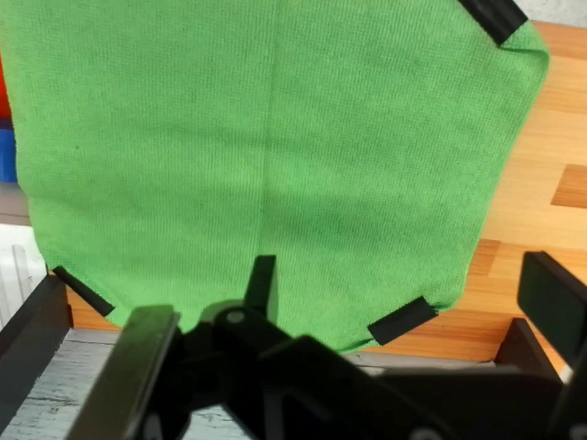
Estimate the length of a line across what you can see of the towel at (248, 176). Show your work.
Real span ~ 30.8 cm
Edges: (18, 176), (500, 176)
Span in the image = 500 - 18 = 482 px
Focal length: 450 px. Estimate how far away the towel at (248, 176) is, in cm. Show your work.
Depth = focal length * real span / span in the image = 450 * 30.8 / 482 = 28.8 cm
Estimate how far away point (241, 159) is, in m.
0.281
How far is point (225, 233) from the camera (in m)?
0.303
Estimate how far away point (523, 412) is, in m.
0.085
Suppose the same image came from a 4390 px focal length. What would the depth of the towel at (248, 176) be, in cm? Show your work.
Depth = focal length * real span / span in the image = 4390 * 30.8 / 482 = 280.5 cm
